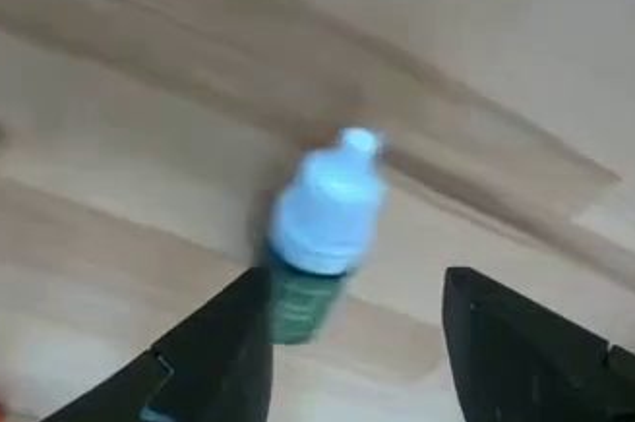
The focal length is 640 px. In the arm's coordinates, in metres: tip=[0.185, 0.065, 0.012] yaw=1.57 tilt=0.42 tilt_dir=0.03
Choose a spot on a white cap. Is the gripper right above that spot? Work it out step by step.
White cap: pixel (326, 208)
Spot straight below the gripper: (366, 233)
Gap right in the picture: about -0.007 m
Gap up in the picture: about 0.007 m
Picture right, in the arm's axes = (cos(yaw), sin(yaw)) = (cos(1.57), sin(1.57)) = (0.001, 1.000)
Picture up, in the arm's axes = (-sin(yaw), cos(yaw)) = (-1.000, 0.001)
Move = gap right * picture right + gap up * picture up = -0.007 * (0.001, 1.000) + 0.007 * (-1.000, 0.001) = (-0.007, -0.007) m
New position = tip + move = (0.185, 0.065) + (-0.007, -0.007) = (0.178, 0.058) m
Length of the move = sqrt((-0.007)^2 + (-0.007)^2) = 0.010 m
Lined up (within 0.02 m)? 0.010 < 0.02, so yes
